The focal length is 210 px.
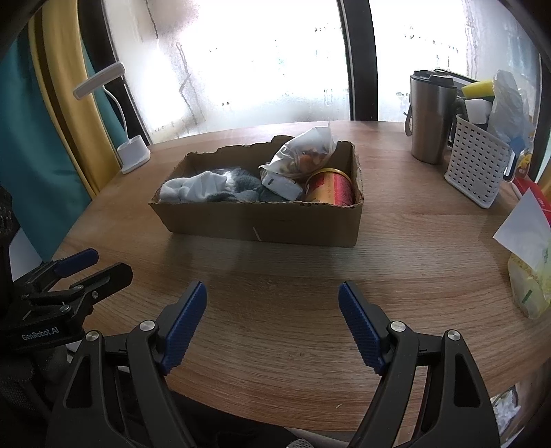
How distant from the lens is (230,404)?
13.6 centimetres

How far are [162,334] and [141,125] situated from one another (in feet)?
2.843

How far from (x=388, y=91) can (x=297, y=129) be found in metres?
0.283

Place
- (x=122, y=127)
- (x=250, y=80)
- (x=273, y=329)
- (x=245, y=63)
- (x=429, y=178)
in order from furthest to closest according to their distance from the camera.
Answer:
(x=122, y=127) → (x=250, y=80) → (x=245, y=63) → (x=429, y=178) → (x=273, y=329)

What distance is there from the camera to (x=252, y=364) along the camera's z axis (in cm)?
16.2

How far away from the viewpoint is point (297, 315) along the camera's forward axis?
0.188 metres

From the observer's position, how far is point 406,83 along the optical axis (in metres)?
0.379

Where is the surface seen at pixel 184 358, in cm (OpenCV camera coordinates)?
(-8.8, 13.4, 17.1)

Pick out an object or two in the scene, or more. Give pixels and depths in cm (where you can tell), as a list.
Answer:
- small white packet (281, 184): 24.4 cm
- clear snack bag (307, 155)
- yellow packet (530, 283)
- open cardboard box (262, 224): 22.3 cm
- white perforated basket (477, 171)
- steel travel mug (430, 121): 24.7 cm

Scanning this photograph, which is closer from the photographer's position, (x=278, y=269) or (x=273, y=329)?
(x=273, y=329)

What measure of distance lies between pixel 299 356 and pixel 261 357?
0.034 m

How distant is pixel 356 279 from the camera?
200 millimetres

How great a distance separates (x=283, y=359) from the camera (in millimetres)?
161

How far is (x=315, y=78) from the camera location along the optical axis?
1.550 feet

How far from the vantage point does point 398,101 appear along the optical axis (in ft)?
1.393

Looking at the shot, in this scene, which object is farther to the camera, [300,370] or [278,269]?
[278,269]

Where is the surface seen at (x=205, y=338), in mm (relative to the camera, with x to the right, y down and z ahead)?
(-67, 113, 185)

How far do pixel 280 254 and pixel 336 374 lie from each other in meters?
0.143
